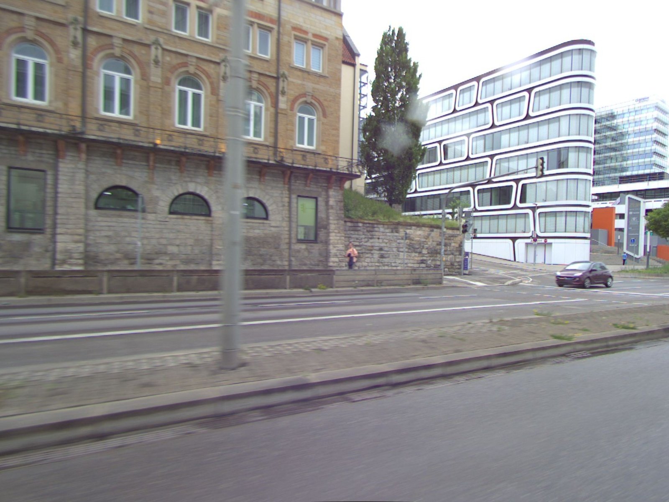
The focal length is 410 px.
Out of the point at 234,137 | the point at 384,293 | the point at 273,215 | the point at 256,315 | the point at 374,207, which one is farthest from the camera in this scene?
the point at 374,207

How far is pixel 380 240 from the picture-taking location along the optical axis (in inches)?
946

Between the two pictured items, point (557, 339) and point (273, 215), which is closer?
point (557, 339)

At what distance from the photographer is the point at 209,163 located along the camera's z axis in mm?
19288

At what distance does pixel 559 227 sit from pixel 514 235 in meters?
5.88

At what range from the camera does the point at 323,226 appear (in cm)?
2205

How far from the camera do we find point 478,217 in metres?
55.1

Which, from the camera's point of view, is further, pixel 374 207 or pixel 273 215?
pixel 374 207

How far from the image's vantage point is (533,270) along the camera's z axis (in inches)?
1273

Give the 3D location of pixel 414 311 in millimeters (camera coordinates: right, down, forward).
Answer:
(2170, 1570, 11034)

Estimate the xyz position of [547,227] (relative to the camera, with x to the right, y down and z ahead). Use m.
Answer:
(25.12, -2.69, 46.90)

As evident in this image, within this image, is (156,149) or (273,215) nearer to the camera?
(156,149)

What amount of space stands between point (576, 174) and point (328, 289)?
1592 inches

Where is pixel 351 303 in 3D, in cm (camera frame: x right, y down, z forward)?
(55, 158, 1274)

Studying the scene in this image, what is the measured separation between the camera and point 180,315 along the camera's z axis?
10250 mm

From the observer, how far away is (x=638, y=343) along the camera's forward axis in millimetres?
7057

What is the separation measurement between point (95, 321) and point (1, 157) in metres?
11.0

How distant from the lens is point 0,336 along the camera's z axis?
770 cm

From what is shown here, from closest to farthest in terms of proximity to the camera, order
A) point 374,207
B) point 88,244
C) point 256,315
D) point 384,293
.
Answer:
1. point 256,315
2. point 384,293
3. point 88,244
4. point 374,207

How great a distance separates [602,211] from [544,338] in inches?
3139

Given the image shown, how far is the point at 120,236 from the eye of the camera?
17918 millimetres

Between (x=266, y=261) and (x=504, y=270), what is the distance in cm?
2001

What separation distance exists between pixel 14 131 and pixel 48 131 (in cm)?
123
